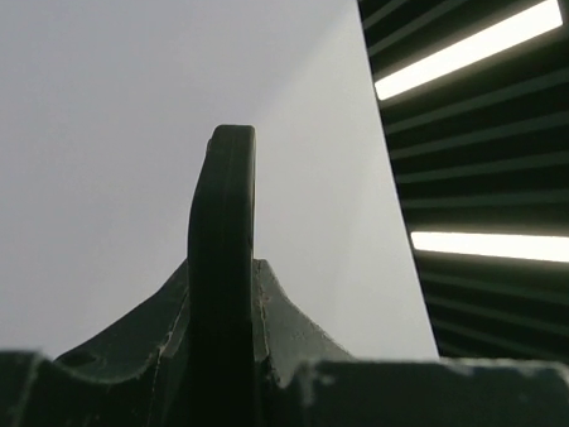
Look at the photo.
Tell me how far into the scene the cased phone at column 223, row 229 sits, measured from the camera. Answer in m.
0.10 m

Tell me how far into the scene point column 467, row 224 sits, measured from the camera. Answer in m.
2.81 m

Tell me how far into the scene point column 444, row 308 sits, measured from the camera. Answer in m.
3.25 m

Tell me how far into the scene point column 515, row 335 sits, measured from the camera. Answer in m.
2.80 m

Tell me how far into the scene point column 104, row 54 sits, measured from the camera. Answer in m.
0.79 m

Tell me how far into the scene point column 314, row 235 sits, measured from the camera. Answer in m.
0.96 m

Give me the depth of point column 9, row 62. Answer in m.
0.73 m

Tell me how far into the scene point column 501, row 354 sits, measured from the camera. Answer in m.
2.95 m

